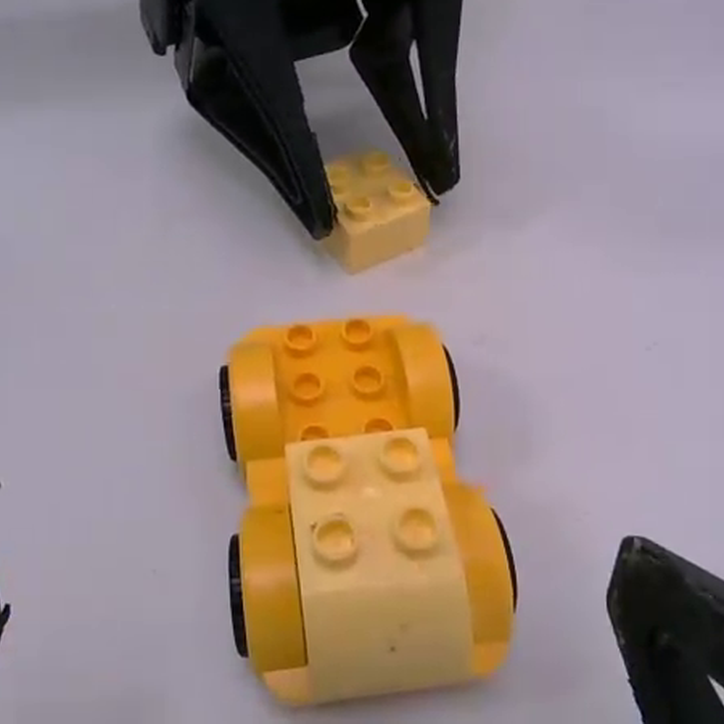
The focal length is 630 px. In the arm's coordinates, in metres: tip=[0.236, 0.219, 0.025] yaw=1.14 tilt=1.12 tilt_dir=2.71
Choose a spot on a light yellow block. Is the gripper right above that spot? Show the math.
Light yellow block: at (386, 580)
Going straight down, the gripper lands at: (307, 629)
Offset right in the image ~ 0.015 m
Offset up in the image ~ 0.008 m
Image right, in the arm's axes = (cos(yaw), sin(yaw)) = (cos(1.14), sin(1.14)) = (0.418, 0.909)
Image up, in the arm's axes = (-sin(yaw), cos(yaw)) = (-0.909, 0.418)
Move = offset right * image right + offset up * image up = 0.015 * (0.418, 0.909) + 0.008 * (-0.909, 0.418) = (-0.001, 0.017) m
Goal = tip + move = (0.236, 0.219) + (-0.001, 0.017) = (0.235, 0.236) m
Length of the move = sqrt((-0.001)**2 + 0.017**2) = 0.017 m
Lined up (within 0.02 m)? 0.017 < 0.02, so yes
